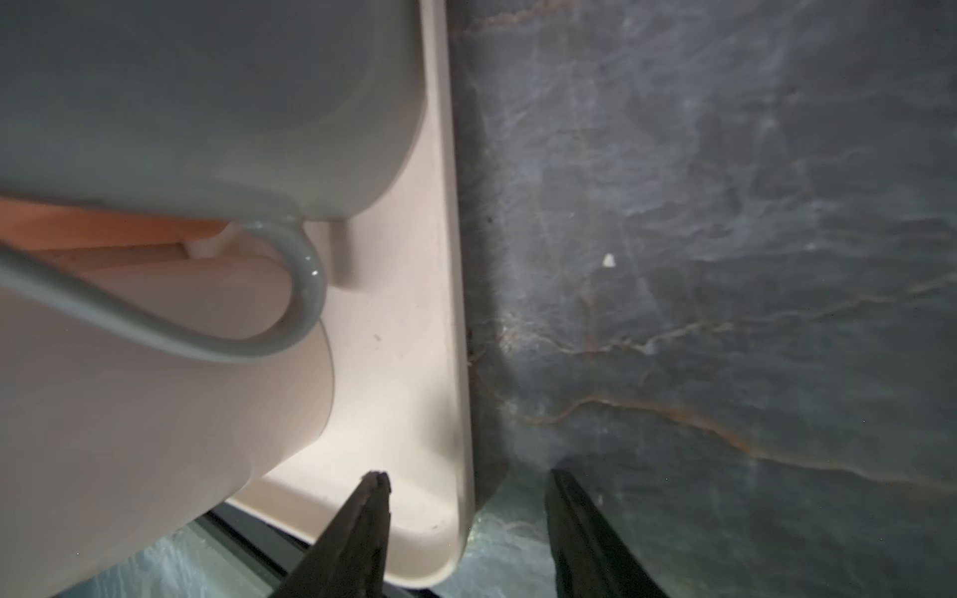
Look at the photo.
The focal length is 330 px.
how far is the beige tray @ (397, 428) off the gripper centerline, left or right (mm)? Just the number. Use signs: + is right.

-24

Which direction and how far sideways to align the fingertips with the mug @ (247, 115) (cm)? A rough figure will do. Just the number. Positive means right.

-4

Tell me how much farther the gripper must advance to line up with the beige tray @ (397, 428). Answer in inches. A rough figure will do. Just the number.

1

